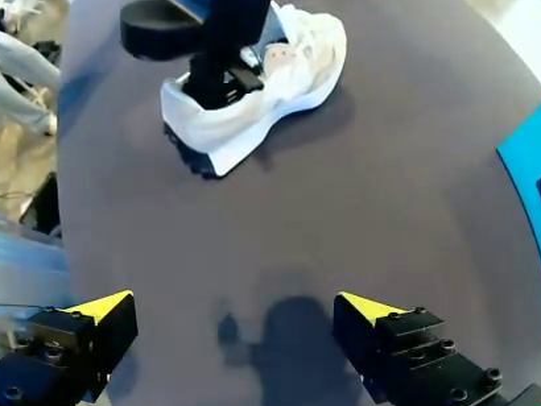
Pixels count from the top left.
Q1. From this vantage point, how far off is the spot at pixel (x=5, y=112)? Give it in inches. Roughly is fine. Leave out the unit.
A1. 38

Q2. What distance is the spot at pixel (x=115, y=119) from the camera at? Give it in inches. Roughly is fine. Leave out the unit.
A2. 15

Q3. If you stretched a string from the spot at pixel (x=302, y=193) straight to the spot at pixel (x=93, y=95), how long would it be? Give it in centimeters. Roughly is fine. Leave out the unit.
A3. 40

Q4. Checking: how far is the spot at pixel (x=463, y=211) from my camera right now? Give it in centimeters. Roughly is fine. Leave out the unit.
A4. 30

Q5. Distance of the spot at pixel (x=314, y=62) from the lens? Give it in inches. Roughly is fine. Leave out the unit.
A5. 12

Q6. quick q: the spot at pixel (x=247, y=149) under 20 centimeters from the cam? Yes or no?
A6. No

